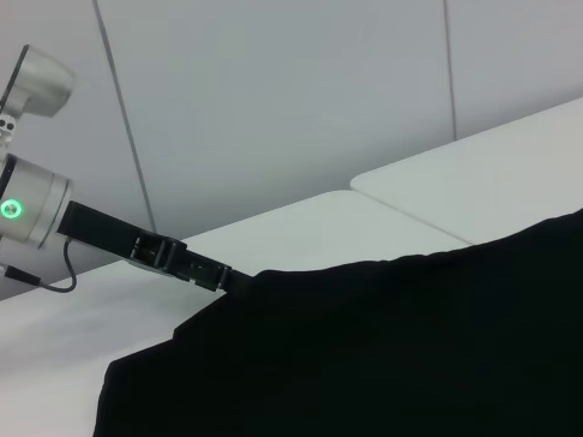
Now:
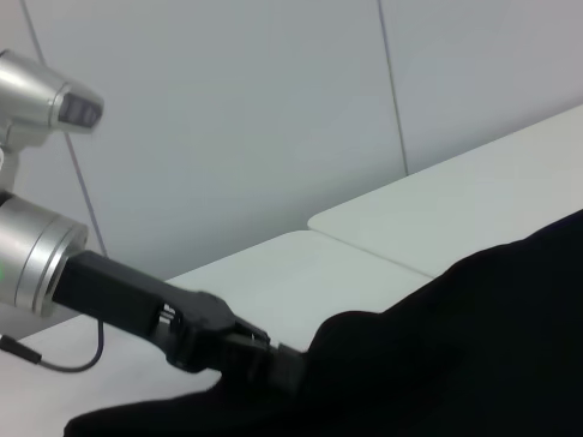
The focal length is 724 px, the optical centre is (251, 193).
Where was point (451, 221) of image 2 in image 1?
[497, 191]
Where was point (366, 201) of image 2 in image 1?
[410, 164]
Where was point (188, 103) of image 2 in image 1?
[237, 55]
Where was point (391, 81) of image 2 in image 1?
[446, 42]
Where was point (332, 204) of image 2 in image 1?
[376, 165]
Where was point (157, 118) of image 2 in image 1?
[205, 68]
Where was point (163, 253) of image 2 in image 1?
[203, 204]
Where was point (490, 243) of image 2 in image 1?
[536, 216]
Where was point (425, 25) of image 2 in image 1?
out of view
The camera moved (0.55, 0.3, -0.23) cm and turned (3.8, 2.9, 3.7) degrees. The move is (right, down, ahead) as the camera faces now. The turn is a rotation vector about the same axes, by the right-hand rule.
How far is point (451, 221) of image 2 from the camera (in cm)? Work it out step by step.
Match in image 1: (497, 191)
Lens distortion: small
Without the rotation = (497, 191) rotated by (-3.8, -2.9, -3.7) degrees = (458, 224)
Disparity in x = 458 − 451 = 7 px, too small to triangulate
Depth ≈ 74.4 cm
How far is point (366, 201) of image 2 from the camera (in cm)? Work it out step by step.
Match in image 1: (410, 164)
Lens distortion: small
Without the rotation = (410, 164) rotated by (-3.8, -2.9, -3.7) degrees = (371, 203)
Disparity in x = 371 − 366 = 5 px, too small to triangulate
Depth ≈ 85.9 cm
